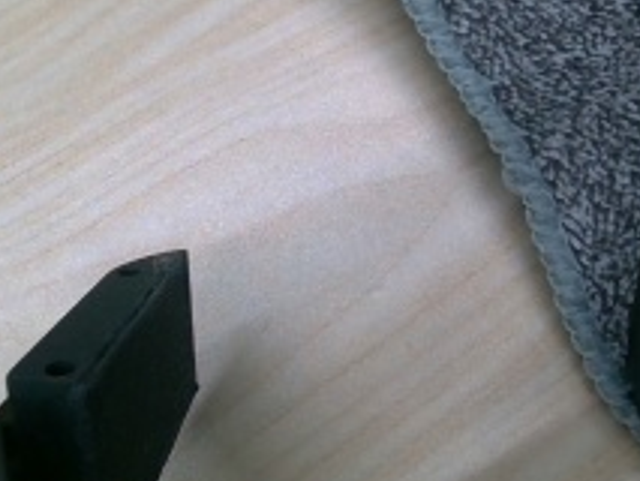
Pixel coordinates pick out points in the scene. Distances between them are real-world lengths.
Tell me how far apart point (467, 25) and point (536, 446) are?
6.9cm

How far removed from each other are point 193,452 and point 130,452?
0.034 metres

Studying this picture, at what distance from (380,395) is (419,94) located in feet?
0.185

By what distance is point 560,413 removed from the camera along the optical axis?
0.101 meters

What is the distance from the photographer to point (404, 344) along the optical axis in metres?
0.108

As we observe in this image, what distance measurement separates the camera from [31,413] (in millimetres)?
65

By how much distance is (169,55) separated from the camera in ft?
0.436

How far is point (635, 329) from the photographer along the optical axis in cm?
8.4

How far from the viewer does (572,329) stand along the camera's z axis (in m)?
0.098

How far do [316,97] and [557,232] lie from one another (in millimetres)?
54

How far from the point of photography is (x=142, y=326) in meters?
0.078

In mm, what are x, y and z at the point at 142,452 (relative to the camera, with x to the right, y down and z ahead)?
(-21, 25, 76)

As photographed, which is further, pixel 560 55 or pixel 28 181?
pixel 28 181

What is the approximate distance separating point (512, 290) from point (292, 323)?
3.8 cm

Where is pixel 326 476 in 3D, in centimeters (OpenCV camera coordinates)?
(0.1, 3.8, 10.2)

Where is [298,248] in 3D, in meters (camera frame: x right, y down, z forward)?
(-0.004, 0.001, 0.116)

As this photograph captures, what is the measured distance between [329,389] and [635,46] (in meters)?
0.076

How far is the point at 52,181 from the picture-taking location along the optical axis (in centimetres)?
12.6

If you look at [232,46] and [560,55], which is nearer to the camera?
[560,55]

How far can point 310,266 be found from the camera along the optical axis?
11.4 cm

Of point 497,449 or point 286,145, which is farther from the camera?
point 286,145
